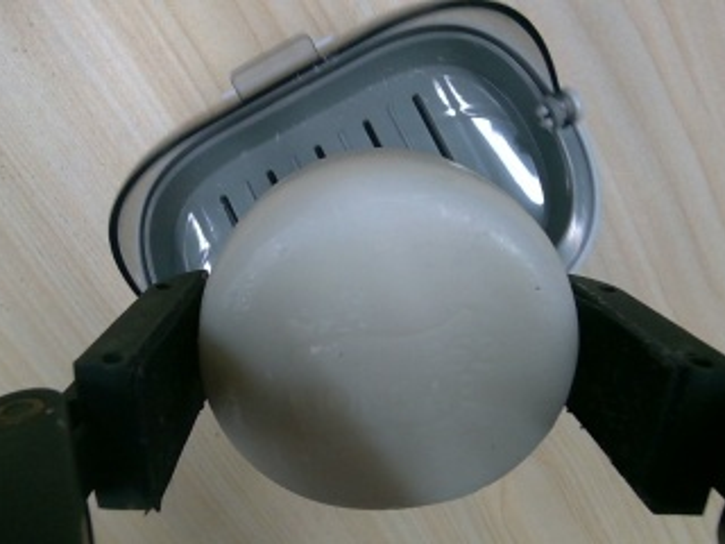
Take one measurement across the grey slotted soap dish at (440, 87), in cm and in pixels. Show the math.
Real span ~ 14.7 cm
Edges: (150, 156), (577, 132)
Apparent span = sqrt((577 - 150)**2 + (156 - 132)**2) = 428 px
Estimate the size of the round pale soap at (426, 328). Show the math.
Real span ~ 6.2 cm
Edges: (200, 328), (576, 328)
Apparent span = 576 - 200 = 376 px
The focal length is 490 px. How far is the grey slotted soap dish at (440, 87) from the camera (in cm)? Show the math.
Distance from the camera = focal length * real span / apparent span = 490 * 14.7 / 428 = 16.8 cm
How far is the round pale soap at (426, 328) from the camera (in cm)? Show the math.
Distance from the camera = focal length * real span / apparent span = 490 * 6.2 / 376 = 8.1 cm
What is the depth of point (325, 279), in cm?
7.4
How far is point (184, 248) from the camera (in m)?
0.172
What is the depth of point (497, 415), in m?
0.080
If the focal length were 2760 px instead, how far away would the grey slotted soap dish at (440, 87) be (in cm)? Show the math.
Distance from the camera = focal length * real span / apparent span = 2760 * 14.7 / 428 = 94.8 cm
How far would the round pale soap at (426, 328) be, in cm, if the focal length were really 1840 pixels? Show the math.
Distance from the camera = focal length * real span / apparent span = 1840 * 6.2 / 376 = 30.3 cm
